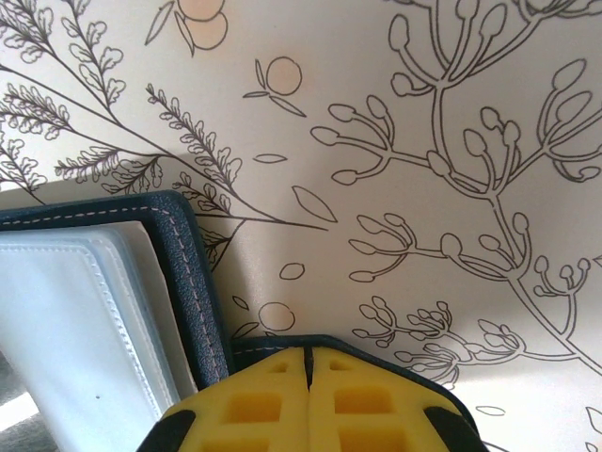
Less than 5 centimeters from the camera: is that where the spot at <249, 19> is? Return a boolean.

False

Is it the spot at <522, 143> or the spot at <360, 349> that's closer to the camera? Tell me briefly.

The spot at <522, 143> is in front.

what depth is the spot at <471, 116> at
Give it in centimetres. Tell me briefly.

The camera is 6.6 centimeters from the spot at <471, 116>.

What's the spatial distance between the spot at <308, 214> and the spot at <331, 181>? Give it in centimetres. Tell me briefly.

Roughly 0.9 centimeters.

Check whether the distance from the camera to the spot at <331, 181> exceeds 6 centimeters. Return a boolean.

True

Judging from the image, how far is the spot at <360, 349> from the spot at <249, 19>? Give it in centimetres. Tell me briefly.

approx 7.6 centimeters

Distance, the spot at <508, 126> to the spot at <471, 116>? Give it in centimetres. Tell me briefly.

approx 0.7 centimeters

